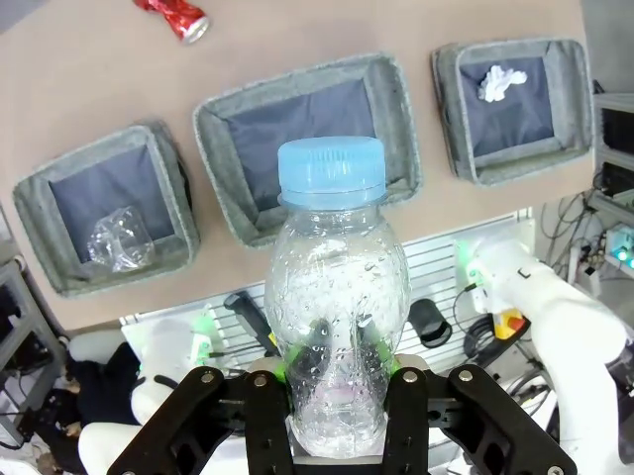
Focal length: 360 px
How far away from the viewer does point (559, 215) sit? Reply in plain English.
Estimated at 1697 mm.

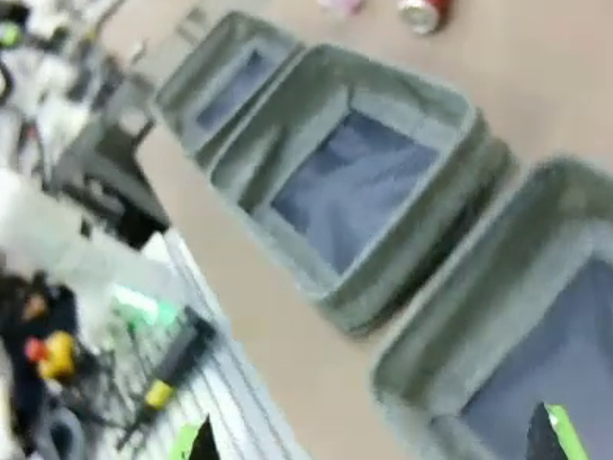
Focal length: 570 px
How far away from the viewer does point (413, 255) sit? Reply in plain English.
Estimated at 474 mm.

